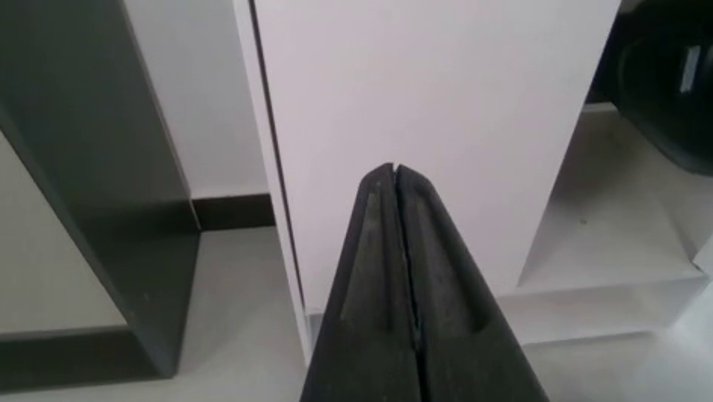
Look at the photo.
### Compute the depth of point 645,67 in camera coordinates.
16.0 inches

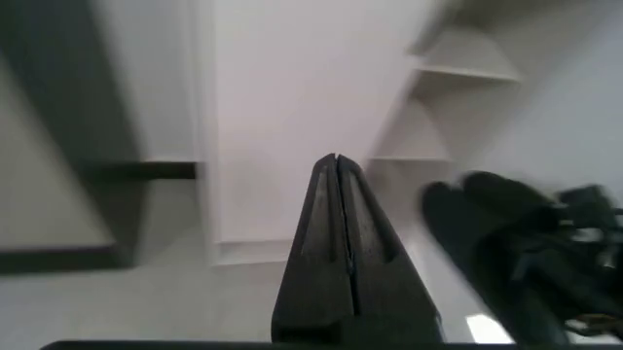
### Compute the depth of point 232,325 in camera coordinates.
25.9 inches

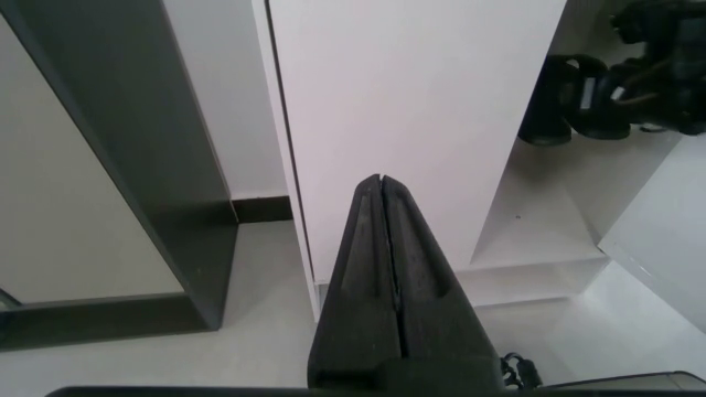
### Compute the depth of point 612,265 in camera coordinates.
19.6 inches

